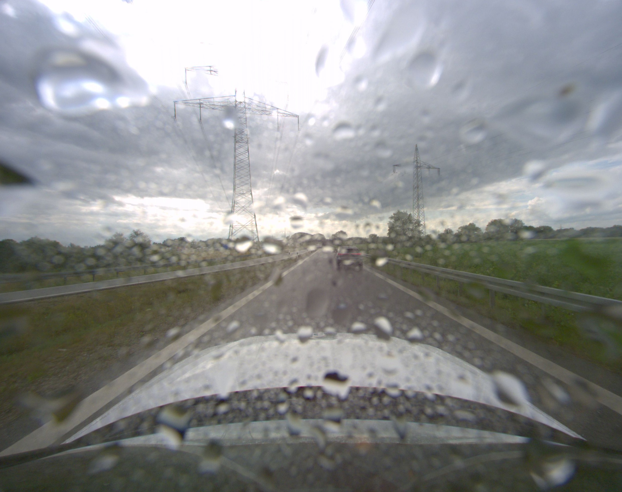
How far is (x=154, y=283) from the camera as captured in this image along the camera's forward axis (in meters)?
10.5

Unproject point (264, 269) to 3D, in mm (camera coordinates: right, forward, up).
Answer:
(-3640, 16590, -1745)

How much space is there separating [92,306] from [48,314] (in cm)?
90

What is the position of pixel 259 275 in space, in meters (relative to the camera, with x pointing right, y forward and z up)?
(-3.10, 12.95, -1.68)

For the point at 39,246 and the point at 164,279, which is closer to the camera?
the point at 164,279

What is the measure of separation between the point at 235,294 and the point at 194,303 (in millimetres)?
1624

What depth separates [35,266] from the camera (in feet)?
178

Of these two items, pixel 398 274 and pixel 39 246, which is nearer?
pixel 398 274

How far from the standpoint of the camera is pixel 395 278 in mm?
10960

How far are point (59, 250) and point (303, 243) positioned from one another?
7051 cm

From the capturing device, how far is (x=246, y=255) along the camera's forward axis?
1360 inches

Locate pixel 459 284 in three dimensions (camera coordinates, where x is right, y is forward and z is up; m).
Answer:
(4.31, 6.95, -1.17)

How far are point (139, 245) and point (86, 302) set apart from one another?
70698mm

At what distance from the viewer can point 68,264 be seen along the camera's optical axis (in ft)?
190

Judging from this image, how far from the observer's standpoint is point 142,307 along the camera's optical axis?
7333mm

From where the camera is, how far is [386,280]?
1011 cm

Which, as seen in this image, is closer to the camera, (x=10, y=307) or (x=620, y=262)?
(x=10, y=307)

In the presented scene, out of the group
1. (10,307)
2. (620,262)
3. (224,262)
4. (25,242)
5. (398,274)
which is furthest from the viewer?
(25,242)

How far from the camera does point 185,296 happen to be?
309 inches

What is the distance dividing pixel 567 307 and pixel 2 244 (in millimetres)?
92058

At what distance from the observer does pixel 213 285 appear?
10766 mm

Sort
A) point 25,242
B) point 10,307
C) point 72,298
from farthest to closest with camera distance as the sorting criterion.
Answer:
point 25,242
point 72,298
point 10,307

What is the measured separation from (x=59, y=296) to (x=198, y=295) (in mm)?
4519
